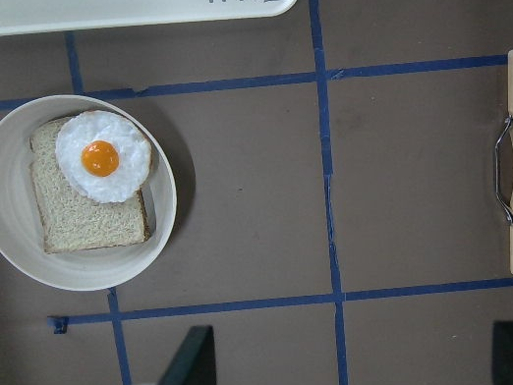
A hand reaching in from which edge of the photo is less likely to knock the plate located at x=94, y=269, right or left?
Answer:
right
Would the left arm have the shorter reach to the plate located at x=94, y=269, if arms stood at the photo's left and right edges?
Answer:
yes
